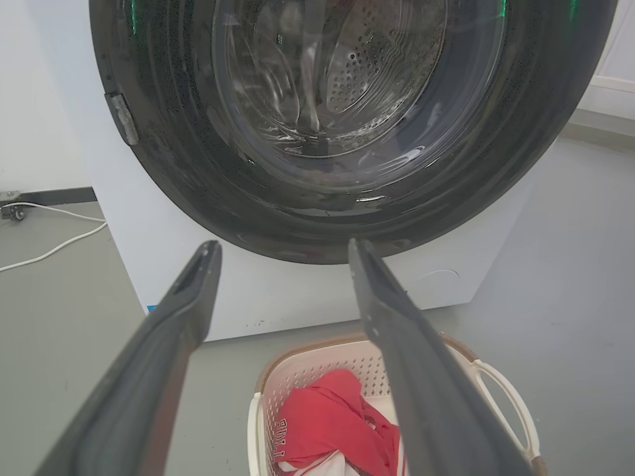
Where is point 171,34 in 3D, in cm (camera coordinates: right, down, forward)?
(-13.0, -18.3, 27.1)

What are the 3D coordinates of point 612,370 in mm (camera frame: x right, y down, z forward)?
(545, 245, 616)

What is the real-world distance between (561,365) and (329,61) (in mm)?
669

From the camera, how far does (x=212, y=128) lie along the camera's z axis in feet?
1.113

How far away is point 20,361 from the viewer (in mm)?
573

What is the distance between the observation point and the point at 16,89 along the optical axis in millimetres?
745

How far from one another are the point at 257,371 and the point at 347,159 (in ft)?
1.312

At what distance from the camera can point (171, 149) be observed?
0.323m

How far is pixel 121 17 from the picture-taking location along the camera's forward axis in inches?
9.70

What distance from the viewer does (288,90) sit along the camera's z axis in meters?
0.384

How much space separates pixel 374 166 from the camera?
1.465 feet

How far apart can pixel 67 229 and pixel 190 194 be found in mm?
793

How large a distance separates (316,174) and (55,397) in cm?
59.3

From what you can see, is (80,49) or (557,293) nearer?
(80,49)

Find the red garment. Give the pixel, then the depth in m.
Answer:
[334,416], 0.418 m

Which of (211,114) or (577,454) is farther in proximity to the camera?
(577,454)

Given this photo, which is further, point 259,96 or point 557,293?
point 557,293

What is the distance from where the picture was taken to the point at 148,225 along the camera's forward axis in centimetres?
40.5
